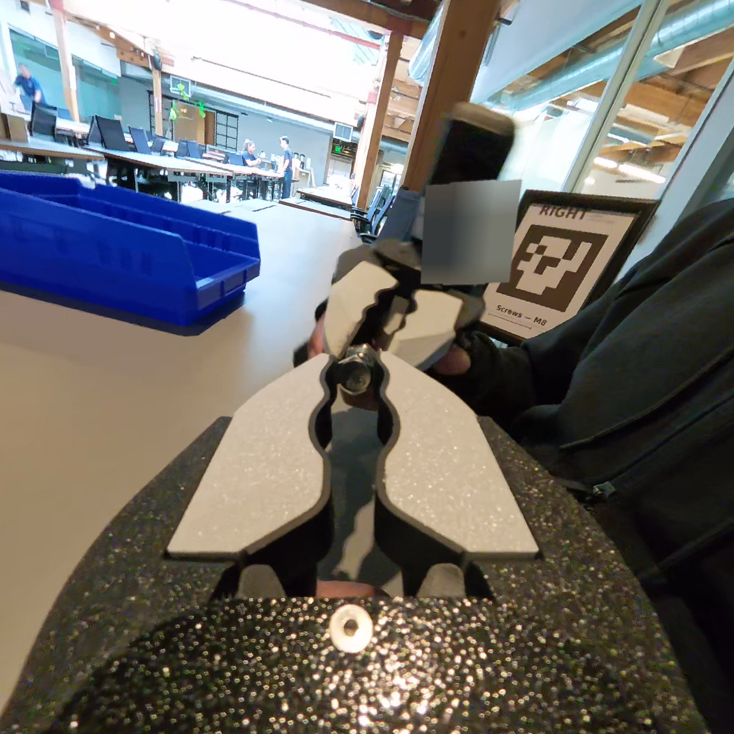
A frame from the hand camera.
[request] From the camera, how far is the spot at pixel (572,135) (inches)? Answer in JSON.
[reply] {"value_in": 116.1}
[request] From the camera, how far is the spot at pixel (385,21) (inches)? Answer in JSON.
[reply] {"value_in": 194.0}
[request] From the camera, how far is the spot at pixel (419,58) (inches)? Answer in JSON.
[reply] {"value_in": 200.6}
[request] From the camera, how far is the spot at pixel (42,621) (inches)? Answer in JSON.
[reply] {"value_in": 5.4}
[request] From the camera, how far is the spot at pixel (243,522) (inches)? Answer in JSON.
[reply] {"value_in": 2.6}
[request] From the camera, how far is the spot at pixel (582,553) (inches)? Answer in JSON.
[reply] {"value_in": 2.5}
